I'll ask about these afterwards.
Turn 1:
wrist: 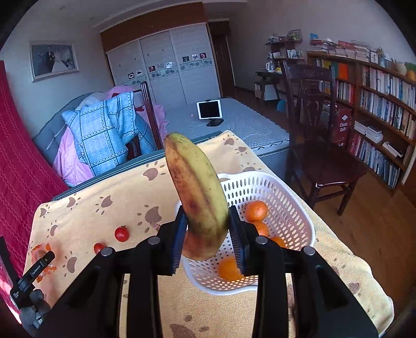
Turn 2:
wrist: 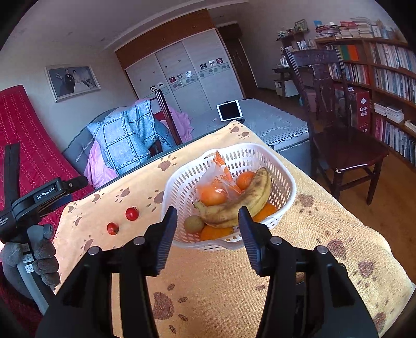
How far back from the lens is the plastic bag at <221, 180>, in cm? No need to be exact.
roughly 22 cm
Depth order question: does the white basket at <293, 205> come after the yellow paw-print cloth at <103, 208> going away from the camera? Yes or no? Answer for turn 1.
no
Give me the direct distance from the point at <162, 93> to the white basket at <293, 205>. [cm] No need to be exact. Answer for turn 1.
roughly 371 cm
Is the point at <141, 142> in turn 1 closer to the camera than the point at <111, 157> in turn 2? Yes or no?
no
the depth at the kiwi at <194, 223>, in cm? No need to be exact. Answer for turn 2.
roughly 20 cm
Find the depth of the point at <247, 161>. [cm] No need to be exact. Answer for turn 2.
roughly 27 cm
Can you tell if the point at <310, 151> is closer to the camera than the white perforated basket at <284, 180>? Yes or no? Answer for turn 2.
no
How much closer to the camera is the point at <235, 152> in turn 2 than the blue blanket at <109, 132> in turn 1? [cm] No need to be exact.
32 cm
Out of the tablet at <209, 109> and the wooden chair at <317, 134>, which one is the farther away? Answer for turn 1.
the tablet
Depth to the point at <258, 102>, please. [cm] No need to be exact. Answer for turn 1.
roughly 313 cm
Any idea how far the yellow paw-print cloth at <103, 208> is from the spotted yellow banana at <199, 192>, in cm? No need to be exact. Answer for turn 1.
roughly 36 cm
